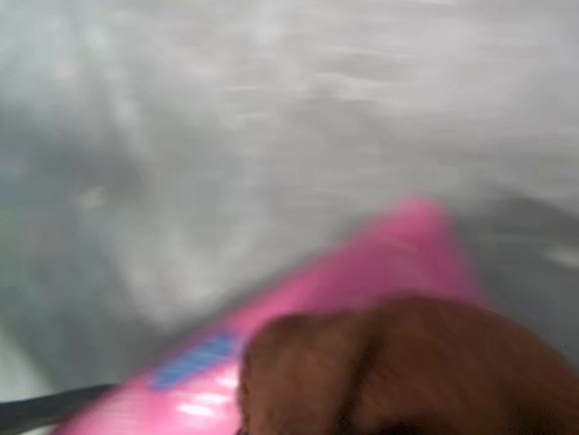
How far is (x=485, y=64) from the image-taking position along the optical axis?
0.095 metres

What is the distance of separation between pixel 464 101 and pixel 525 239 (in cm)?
3.1

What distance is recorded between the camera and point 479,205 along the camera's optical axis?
0.097 meters

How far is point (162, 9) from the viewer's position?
15.8cm

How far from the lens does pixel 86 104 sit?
7.43 inches

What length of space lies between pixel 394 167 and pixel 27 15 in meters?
0.227

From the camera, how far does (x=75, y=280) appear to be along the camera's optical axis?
19.4 centimetres

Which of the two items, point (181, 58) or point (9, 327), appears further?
point (9, 327)

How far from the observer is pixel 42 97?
213mm

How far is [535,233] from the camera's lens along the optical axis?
0.091 m

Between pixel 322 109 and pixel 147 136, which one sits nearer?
pixel 322 109

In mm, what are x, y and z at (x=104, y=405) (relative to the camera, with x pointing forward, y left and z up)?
(131, 57, -54)

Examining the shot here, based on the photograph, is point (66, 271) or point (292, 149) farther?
point (66, 271)

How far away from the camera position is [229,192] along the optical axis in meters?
0.139

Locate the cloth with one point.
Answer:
(470, 410)

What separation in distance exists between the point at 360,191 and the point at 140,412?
0.084 metres

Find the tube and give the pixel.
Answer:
(240, 346)

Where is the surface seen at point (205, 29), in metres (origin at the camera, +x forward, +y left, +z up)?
(0.144, 0.029, 0.062)

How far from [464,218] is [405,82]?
0.034 m
